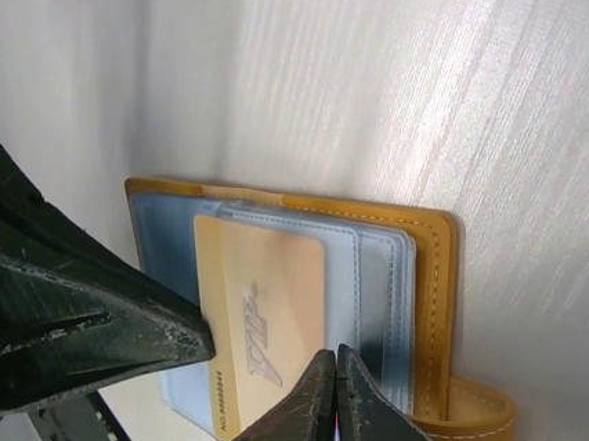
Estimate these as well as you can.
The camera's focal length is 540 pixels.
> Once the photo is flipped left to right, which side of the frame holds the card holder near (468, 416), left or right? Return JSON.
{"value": "left"}
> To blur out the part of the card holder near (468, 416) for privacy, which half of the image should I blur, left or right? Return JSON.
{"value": "right"}
